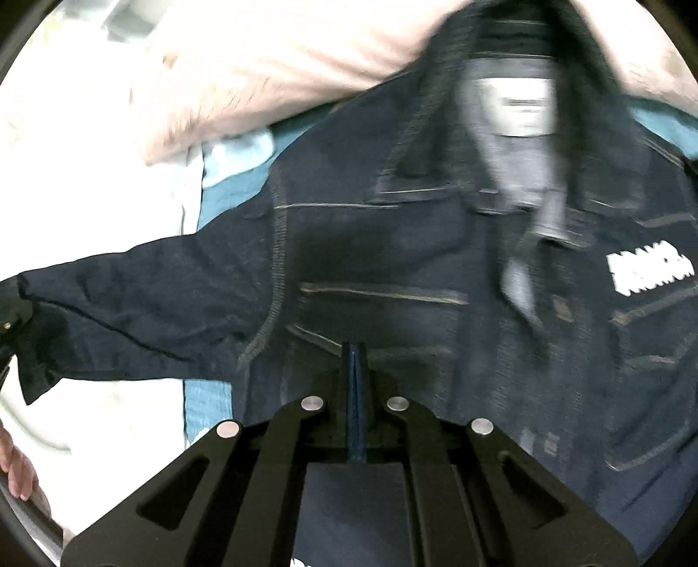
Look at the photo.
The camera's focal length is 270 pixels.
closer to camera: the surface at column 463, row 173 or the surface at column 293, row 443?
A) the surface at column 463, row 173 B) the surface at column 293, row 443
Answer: B
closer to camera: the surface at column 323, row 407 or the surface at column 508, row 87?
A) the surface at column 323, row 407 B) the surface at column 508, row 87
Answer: A
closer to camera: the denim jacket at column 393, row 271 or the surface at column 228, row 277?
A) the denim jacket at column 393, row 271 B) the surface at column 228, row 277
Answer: A
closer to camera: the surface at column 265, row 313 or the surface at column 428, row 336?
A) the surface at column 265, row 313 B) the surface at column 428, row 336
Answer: B
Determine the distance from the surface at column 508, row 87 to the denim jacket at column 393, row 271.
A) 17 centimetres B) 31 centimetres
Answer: A
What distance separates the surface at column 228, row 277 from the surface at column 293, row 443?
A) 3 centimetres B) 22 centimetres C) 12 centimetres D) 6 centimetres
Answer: B
